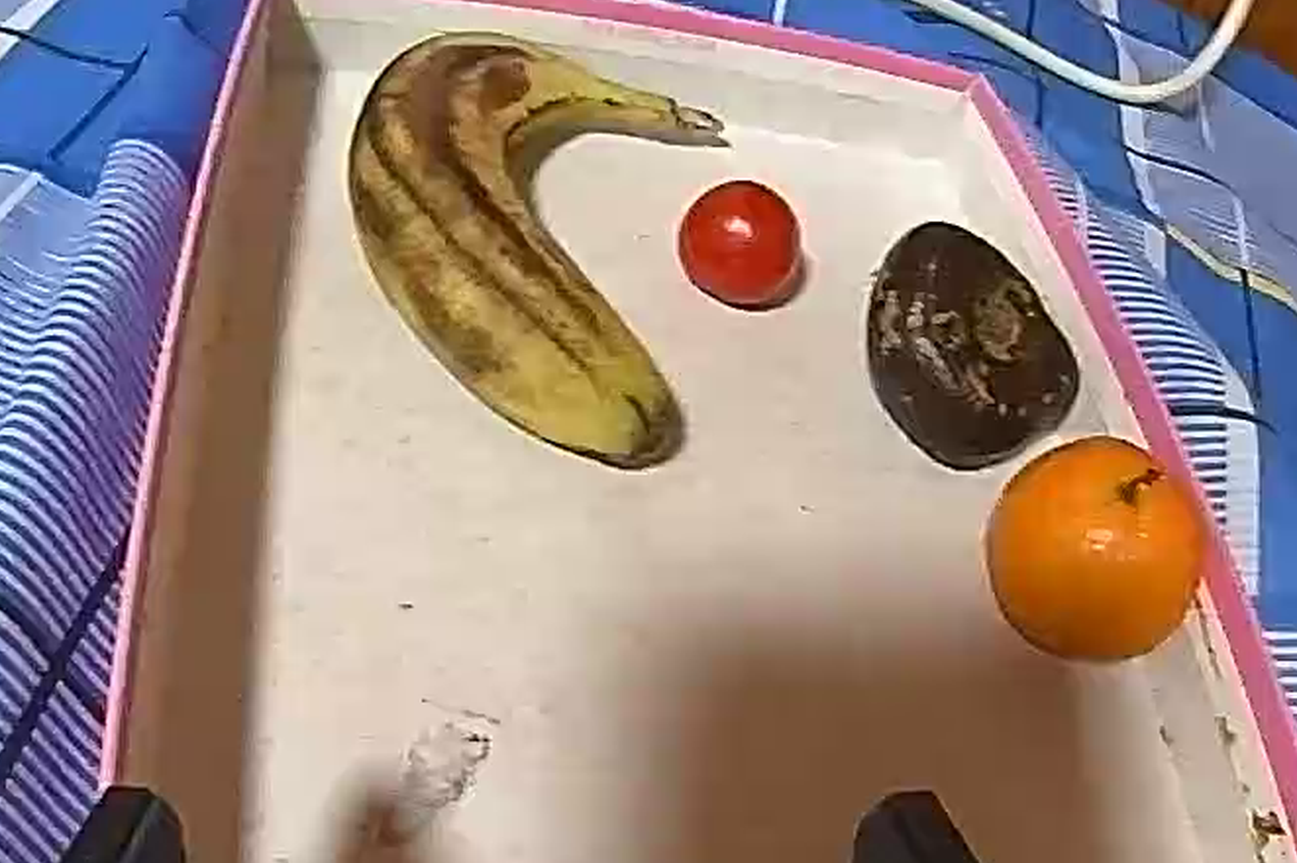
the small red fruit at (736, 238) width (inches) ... 1.0
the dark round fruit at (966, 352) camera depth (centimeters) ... 21.9
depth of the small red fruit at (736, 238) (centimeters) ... 23.8
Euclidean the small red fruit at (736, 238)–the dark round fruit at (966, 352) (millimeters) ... 52
